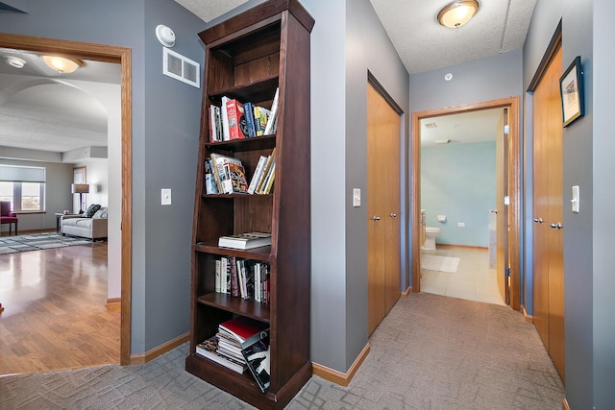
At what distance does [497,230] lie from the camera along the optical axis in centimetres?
327

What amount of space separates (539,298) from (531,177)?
1.00 meters

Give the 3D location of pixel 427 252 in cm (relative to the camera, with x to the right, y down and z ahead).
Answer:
(246, 97, 559)

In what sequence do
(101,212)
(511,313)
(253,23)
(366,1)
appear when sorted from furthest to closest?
(101,212)
(511,313)
(366,1)
(253,23)

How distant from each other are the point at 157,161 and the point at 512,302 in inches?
131

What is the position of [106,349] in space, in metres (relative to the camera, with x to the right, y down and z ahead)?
(-1.46, 1.05, 1.97)

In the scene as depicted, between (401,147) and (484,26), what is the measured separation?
3.94 feet

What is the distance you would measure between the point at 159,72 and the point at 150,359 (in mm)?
1935

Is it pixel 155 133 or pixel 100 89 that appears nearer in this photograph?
pixel 155 133

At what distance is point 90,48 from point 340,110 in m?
1.60

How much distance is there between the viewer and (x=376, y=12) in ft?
6.75

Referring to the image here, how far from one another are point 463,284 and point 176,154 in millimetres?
3532

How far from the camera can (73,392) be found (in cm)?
152

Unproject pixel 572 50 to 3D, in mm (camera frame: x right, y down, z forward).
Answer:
(1246, -728, 1278)

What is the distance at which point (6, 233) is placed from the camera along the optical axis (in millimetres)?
7754

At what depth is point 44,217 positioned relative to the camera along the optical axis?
865cm

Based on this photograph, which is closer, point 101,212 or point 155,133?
point 155,133

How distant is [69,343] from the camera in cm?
205

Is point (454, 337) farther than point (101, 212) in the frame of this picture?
No

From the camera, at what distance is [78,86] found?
2.82 meters

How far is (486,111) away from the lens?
384 cm

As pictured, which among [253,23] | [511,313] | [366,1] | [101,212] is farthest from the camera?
[101,212]

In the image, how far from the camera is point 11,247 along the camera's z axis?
581 cm
